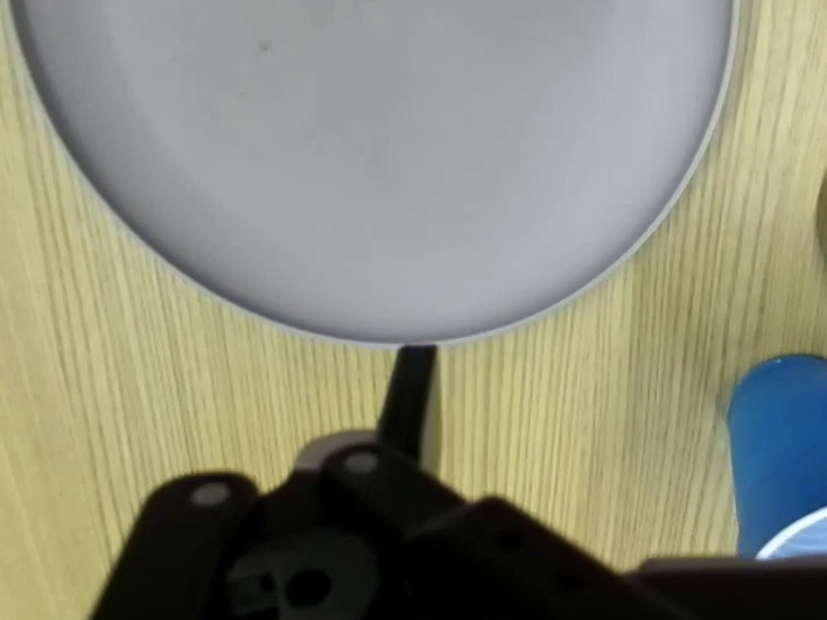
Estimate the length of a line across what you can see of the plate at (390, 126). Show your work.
True span ≈ 25.8 cm
Edges: (43, 106), (719, 106)
Span in the image = 719 - 43 = 676 px
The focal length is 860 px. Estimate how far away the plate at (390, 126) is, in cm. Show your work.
Distance = focal length · true span / span in the image = 860 · 25.8 / 676 = 32.8 cm
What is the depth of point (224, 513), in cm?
10.4
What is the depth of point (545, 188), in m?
0.34
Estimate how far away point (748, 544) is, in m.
0.28
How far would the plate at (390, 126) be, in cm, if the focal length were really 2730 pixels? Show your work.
Distance = focal length · true span / span in the image = 2730 · 25.8 / 676 = 104.2 cm
